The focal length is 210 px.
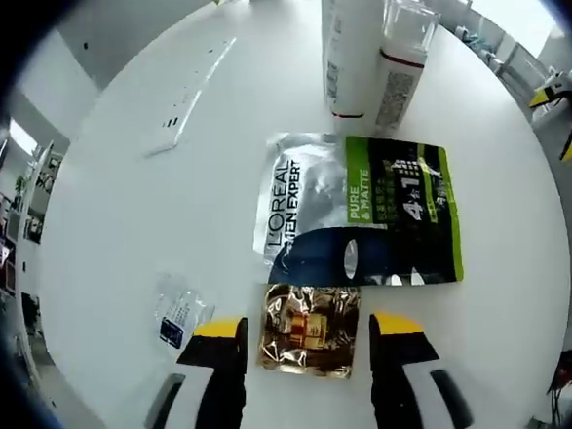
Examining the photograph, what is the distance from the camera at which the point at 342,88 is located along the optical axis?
107mm

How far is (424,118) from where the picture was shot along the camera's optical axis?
16.1 cm

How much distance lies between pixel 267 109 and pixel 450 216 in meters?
0.19

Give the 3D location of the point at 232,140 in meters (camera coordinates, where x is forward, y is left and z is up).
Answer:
(0.177, 0.050, 0.068)

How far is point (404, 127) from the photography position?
159 millimetres

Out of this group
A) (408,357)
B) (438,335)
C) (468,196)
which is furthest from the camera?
(468,196)

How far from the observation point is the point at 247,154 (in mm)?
169

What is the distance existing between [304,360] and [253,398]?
5.5cm

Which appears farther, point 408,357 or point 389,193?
point 389,193

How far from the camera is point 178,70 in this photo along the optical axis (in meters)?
0.27

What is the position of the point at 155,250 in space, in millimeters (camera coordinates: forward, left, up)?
(155, 117, -30)

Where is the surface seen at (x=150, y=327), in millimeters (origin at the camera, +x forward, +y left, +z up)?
(133, 123, -96)

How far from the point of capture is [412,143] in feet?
0.48

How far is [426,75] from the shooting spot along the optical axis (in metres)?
0.19

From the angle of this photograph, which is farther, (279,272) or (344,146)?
(344,146)

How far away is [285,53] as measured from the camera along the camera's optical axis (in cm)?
22.8

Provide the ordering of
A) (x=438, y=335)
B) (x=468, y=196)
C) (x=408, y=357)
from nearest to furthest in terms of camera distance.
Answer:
(x=408, y=357) → (x=438, y=335) → (x=468, y=196)

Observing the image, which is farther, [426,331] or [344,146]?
[344,146]

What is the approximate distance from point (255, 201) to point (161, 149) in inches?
5.54

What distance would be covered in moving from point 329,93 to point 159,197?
0.565 feet

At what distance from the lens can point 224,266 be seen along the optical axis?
0.14 metres

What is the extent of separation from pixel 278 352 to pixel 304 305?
38 mm

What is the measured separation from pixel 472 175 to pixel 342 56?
162 millimetres
